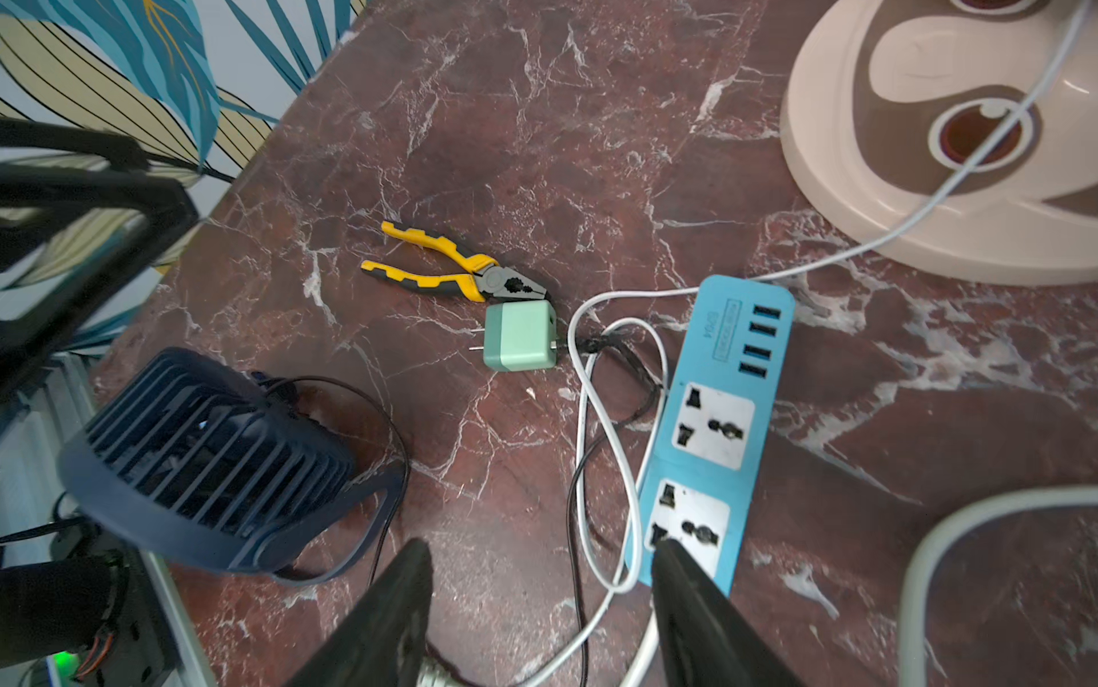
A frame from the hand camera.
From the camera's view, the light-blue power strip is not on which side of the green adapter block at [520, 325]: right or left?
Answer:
left
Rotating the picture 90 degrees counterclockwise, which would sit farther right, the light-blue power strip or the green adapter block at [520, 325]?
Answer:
the light-blue power strip
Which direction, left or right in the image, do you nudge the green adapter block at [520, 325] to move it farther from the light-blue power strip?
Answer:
left
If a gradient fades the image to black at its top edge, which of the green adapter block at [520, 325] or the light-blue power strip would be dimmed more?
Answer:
the green adapter block
